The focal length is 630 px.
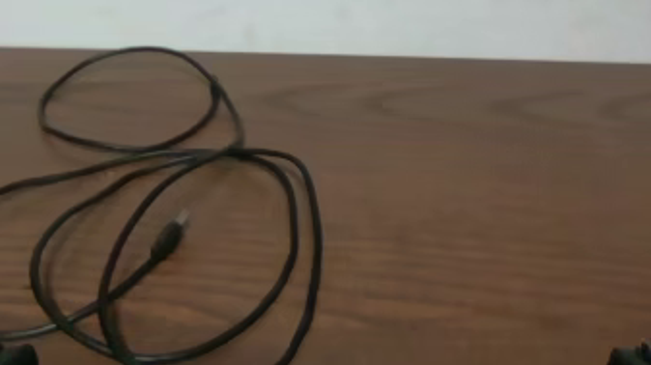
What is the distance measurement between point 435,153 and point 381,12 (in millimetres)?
190

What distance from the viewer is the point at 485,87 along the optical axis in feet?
1.859

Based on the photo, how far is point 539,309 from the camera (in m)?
0.338

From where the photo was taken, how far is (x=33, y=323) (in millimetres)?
319

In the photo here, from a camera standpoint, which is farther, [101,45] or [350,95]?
[101,45]

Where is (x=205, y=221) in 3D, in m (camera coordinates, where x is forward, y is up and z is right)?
(0.392, -0.024, -0.074)

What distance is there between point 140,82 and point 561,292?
0.387 metres

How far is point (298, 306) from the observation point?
0.335 metres

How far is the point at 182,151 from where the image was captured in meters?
0.456

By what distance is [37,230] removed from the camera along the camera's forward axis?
1.249 ft

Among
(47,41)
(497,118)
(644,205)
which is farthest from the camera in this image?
(47,41)

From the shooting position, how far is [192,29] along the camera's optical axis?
1.971 ft

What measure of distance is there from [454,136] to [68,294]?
0.982 feet

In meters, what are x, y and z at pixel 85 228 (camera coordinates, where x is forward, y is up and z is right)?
(0.383, -0.028, -0.146)

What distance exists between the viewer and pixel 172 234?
0.374 m

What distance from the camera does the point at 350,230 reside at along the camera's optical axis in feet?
1.277

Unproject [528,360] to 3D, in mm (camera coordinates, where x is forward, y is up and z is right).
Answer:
(311, -87, 99)

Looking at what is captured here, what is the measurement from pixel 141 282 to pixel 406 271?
0.147 metres

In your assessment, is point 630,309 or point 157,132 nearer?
point 630,309

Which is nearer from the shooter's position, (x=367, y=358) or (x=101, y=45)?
(x=367, y=358)

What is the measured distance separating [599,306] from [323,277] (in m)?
0.151

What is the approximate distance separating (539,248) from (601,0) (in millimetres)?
322

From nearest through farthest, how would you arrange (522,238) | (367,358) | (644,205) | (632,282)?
(367,358) → (632,282) → (522,238) → (644,205)
